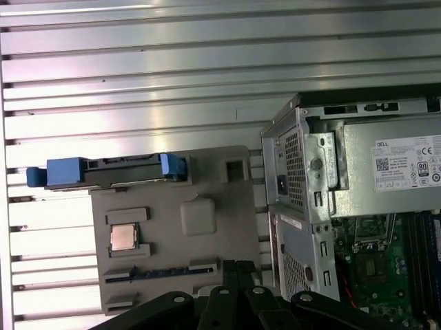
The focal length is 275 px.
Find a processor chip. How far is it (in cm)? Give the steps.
Position in the image: (124, 237)
Opposite edges: (110, 238), (136, 235)
Size in pixels = √((136 − 110)² + (238 − 235)²) = 26 px
Physical size ≈ 3.4 cm
Depth = focal length × physical size ÷ size in pixels = 275 × 3.4 ÷ 26 = 36.0 cm
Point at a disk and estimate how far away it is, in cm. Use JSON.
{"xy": [113, 172], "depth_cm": 22.2}
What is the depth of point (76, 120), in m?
0.380
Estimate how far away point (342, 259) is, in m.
0.357
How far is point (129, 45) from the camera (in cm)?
38.6
